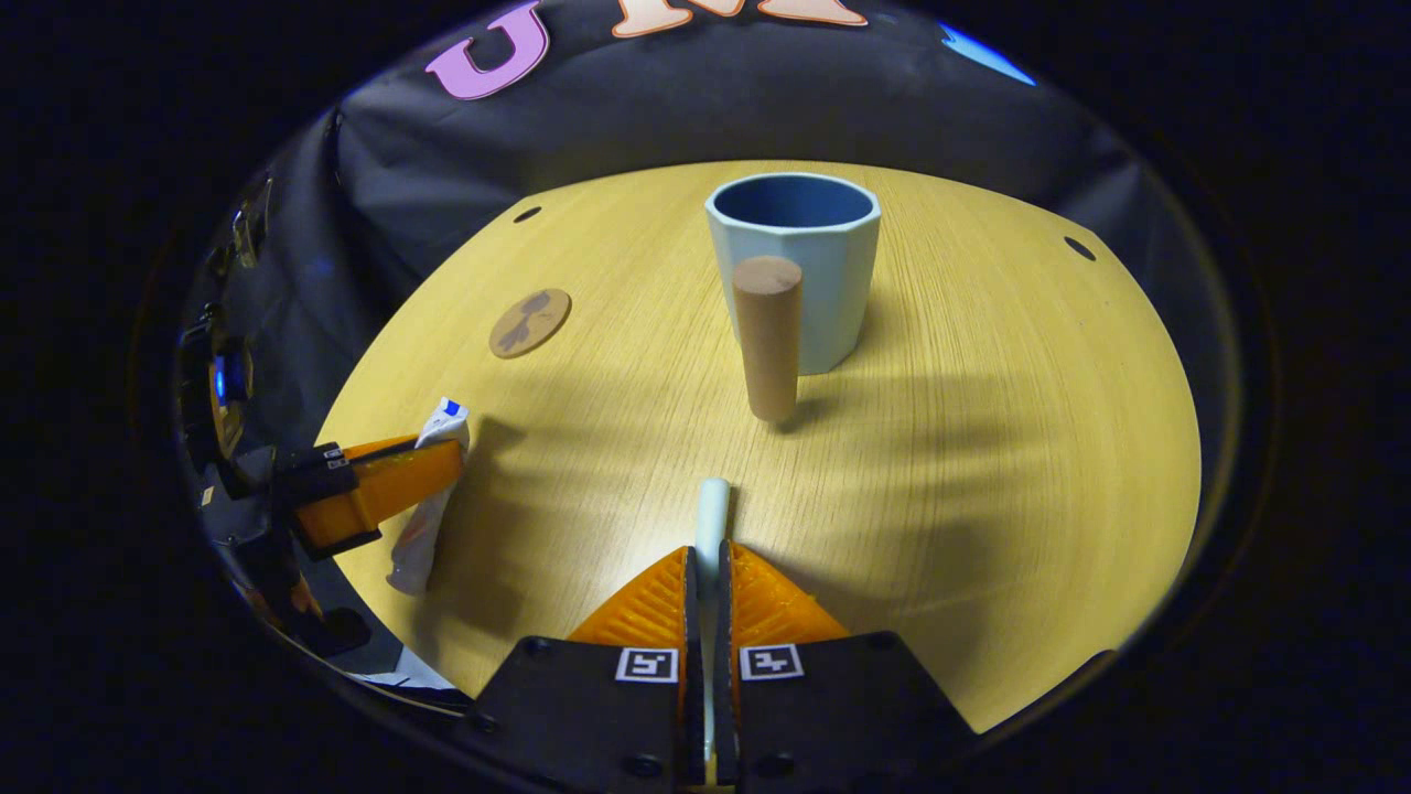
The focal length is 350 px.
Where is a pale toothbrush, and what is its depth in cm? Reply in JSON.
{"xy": [712, 510], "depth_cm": 14.5}
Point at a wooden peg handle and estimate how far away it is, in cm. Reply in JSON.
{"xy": [767, 331], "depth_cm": 10.5}
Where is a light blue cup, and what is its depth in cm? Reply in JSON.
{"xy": [836, 287], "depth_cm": 12.9}
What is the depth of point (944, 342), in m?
0.178
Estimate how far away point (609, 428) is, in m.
0.193
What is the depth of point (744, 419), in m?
0.180
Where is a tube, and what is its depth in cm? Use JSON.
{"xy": [423, 517], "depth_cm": 15.3}
